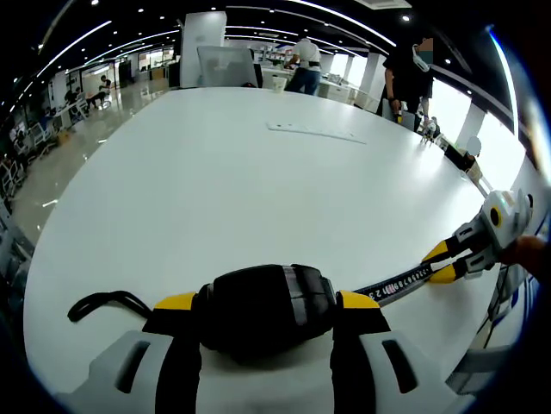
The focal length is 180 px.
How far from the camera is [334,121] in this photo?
592 millimetres

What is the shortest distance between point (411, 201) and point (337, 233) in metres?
0.246

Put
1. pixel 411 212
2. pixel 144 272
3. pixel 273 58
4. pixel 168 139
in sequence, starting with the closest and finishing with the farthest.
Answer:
pixel 144 272 < pixel 411 212 < pixel 168 139 < pixel 273 58

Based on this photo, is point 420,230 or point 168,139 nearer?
point 420,230

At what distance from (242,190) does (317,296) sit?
200 millimetres

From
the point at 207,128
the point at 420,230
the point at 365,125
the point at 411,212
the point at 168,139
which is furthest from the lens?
the point at 365,125

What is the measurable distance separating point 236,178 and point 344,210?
17.0 cm

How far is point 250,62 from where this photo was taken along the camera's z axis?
906mm

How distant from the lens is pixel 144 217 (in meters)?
0.197

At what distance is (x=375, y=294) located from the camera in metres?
0.160

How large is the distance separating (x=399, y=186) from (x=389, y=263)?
0.240m

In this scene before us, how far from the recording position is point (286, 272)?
3.19 inches

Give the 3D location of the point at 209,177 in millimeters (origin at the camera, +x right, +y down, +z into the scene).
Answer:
(-96, -51, 265)

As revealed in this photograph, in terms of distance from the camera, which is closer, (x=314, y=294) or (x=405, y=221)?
(x=314, y=294)

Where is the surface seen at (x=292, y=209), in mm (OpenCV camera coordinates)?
(27, -2, 242)

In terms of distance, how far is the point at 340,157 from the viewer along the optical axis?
37.7 cm

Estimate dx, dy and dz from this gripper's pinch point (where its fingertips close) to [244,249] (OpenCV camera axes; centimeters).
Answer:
(-3.4, -1.7, 7.6)

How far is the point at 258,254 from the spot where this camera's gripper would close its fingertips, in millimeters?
78

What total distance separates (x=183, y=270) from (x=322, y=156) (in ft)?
1.087

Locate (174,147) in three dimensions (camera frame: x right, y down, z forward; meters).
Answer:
(-0.202, -0.131, 0.321)

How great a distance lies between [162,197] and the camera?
0.226 meters

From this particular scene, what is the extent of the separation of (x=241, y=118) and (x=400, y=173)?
0.470 m

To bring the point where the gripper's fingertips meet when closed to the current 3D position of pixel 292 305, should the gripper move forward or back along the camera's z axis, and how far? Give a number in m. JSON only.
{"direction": "back", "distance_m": 0.044}

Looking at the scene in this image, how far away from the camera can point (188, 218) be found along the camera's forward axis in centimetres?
20.7

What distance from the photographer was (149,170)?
26.3 cm

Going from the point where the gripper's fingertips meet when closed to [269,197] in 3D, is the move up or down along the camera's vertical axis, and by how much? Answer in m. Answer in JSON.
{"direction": "up", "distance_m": 0.076}

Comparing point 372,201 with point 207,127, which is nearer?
point 372,201
